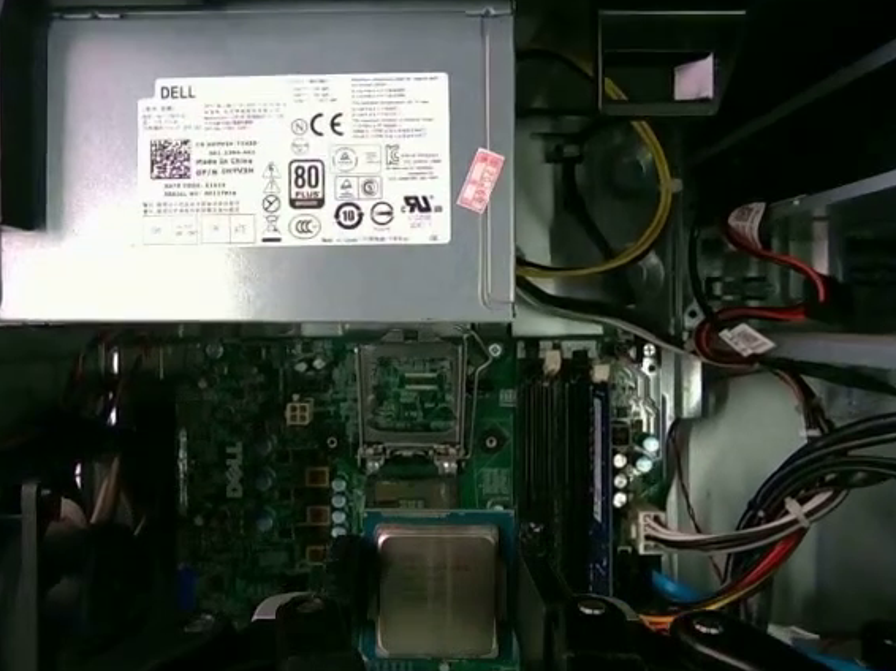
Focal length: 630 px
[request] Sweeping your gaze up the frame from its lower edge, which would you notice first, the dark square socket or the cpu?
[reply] The cpu
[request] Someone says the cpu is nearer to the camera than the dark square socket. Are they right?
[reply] Yes
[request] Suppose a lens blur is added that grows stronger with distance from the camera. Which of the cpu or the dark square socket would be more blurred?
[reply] The dark square socket
